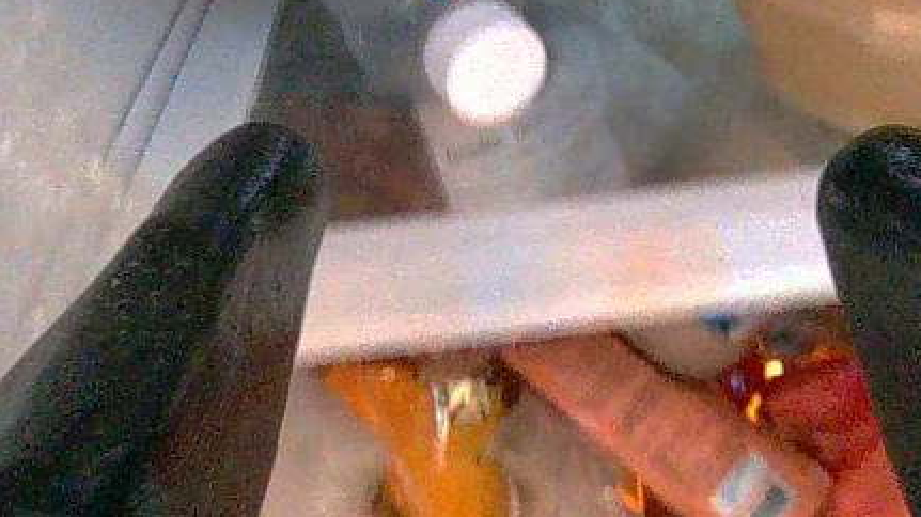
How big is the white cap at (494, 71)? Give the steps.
Physical span ≈ 3.5 cm
Edges: (440, 17), (526, 103)
Span in the image = √((526 − 440)² + (103 − 17)²) = 122 px
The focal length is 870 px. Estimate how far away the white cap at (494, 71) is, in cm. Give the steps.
Depth = focal length × physical span / span in the image = 870 × 3.5 / 122 = 25.0 cm
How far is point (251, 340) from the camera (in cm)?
7.6
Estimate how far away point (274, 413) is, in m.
0.09
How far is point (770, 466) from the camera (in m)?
0.35
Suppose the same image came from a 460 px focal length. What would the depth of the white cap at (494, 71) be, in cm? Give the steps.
Depth = focal length × physical span / span in the image = 460 × 3.5 / 122 = 13.2 cm
